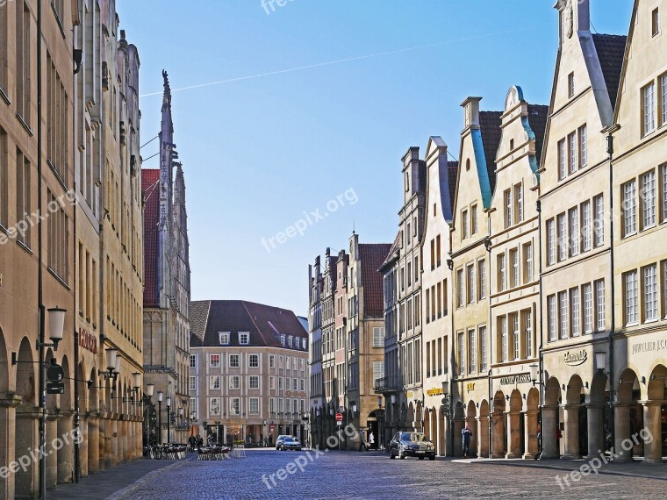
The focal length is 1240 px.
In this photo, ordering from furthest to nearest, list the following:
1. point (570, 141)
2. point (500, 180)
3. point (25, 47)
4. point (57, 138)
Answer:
1. point (500, 180)
2. point (570, 141)
3. point (57, 138)
4. point (25, 47)

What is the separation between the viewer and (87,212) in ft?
124

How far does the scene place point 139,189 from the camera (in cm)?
6886

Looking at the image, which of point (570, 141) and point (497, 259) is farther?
point (497, 259)

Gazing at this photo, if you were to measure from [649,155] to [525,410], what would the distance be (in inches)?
653

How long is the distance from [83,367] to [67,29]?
9.81 meters

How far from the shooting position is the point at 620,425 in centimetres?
4273

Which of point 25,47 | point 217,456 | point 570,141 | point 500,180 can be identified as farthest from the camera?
point 217,456

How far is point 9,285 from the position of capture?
2096 centimetres

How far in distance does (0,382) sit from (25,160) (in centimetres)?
471

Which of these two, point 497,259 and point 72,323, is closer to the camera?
point 72,323

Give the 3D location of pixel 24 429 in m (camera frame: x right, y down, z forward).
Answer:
(-6.07, 3.52, 24.24)

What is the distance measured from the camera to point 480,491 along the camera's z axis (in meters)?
27.8

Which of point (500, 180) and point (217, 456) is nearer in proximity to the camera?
point (500, 180)

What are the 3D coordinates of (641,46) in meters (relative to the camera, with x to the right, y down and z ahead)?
(10.42, -6.89, 41.76)

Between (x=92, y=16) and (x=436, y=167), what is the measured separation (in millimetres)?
33260

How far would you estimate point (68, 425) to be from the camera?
3230 cm

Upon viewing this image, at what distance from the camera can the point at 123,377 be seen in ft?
169

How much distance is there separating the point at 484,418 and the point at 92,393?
85.2ft

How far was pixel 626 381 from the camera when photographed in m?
42.9

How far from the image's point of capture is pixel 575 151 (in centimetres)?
4864

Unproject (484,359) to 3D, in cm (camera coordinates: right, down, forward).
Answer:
(750, 542, 6129)

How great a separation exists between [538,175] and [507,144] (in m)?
4.48
